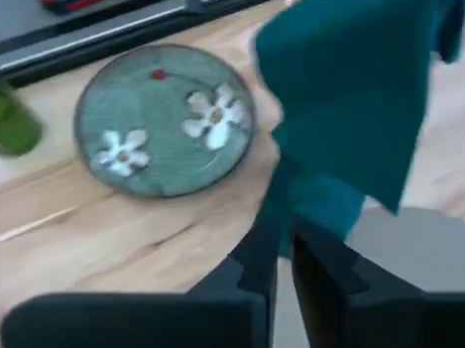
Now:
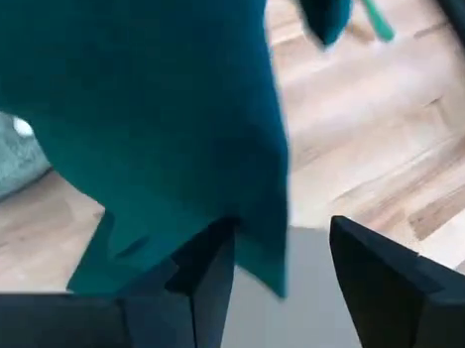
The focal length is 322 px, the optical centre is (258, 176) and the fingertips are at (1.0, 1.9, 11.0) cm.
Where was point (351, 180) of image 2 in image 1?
[444, 169]
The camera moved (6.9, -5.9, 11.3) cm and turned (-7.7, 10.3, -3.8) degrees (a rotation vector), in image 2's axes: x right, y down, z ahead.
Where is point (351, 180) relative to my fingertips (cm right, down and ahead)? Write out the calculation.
Match in image 1: (444, 169)
Lens distortion: small
Corrected for the turn = (444, 169) rotated by (7.7, -10.3, 3.8) degrees = (376, 137)
Parallax in y = 137 - 180 = -43 px
Pixels from centre = 137 - 176 = -39 px
Depth = (focal length × move down - pixels from centre × move ahead) / parallax = (322 × (-5.9) - (-39) × 11.3) / (-43) = (-1899.8 - (-440.7)) / (-43) = -1459.1 / (-43) = 33.9 cm
Right of the camera = (x - centre x) × depth / focal length = (351 - 258) × 33.9 / 322 = 9.8 cm
Down from the camera = (y - centre y) × depth / focal length = (180 - 176) × 33.9 / 322 = 0.4 cm
Offset = (right, down, depth) - fingertips = (9.8, 0.4, 33.9) - (1.0, 1.9, 11.0) = (8.8, -1.5, 22.9) cm
Is that point where the fingertips would close? no
